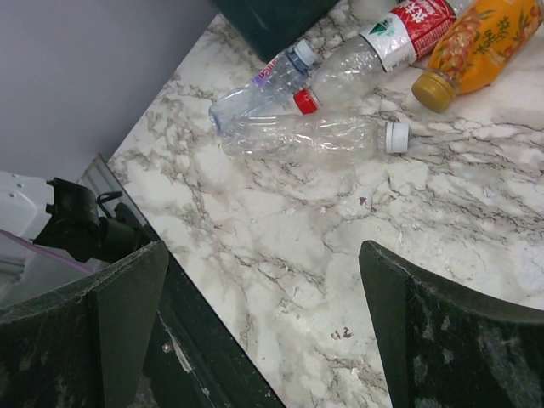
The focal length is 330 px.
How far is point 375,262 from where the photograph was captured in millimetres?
125

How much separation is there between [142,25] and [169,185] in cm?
34.3

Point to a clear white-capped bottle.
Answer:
(309, 136)

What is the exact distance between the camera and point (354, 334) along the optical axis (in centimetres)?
31.0

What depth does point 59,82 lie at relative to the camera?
1.983 feet

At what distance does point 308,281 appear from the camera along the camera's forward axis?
355 millimetres

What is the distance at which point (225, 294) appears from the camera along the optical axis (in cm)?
40.5

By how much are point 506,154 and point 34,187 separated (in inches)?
20.19

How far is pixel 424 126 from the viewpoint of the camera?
0.352 meters

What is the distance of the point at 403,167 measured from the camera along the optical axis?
34.7 centimetres

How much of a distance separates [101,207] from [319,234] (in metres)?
0.412

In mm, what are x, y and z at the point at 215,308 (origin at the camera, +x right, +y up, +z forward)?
(-72, -124, 405)

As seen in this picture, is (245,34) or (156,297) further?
(245,34)

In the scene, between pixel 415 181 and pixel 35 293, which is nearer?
pixel 415 181

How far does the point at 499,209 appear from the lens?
0.940ft

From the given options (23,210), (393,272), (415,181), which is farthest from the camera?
(23,210)

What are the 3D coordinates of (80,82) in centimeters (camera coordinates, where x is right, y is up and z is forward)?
(-36.9, 23.5, 62.6)

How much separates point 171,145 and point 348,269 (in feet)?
1.293
